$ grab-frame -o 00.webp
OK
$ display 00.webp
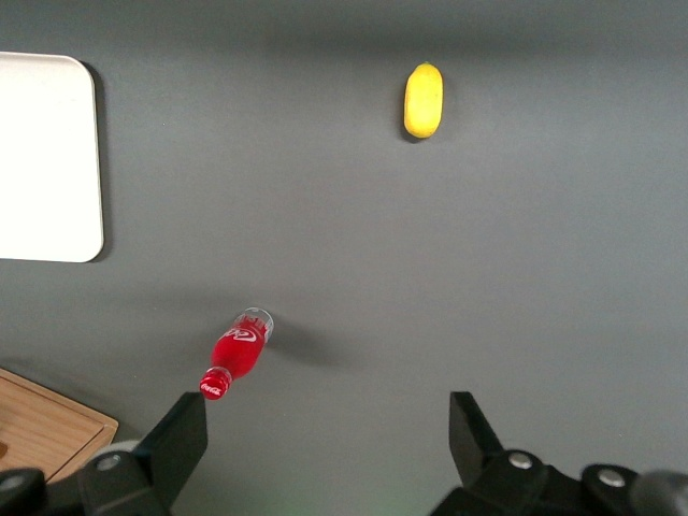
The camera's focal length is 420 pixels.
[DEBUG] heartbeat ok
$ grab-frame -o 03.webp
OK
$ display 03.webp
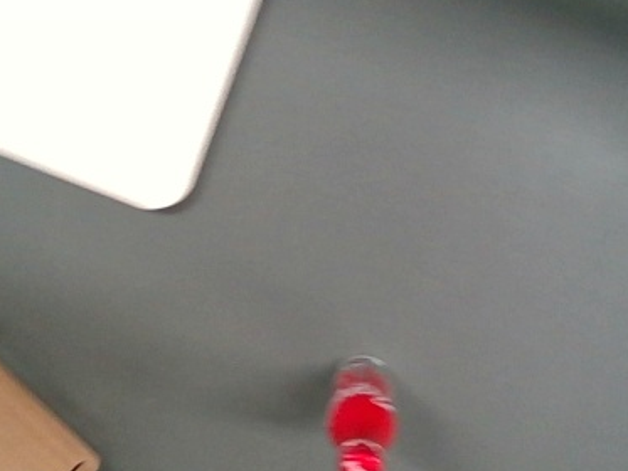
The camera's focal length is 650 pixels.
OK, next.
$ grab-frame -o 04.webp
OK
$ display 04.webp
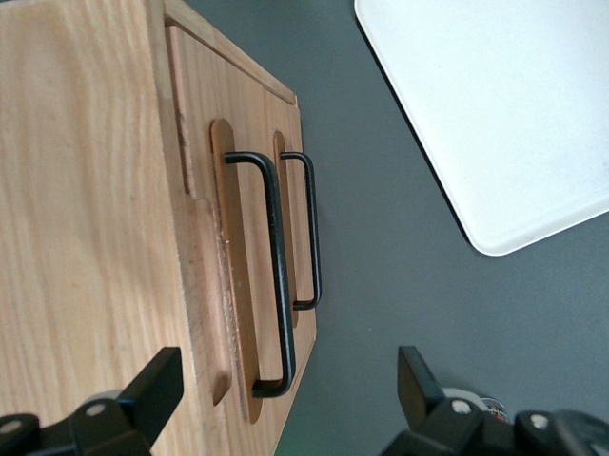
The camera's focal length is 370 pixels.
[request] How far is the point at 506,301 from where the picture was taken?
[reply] 48.1 centimetres
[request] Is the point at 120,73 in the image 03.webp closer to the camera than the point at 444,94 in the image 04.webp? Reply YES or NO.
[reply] NO
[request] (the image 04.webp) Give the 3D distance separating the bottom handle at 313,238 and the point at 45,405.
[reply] 24.8 centimetres
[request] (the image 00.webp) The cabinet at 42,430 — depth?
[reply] 54.7 centimetres
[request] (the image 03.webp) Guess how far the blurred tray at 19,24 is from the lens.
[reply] 58.5 centimetres
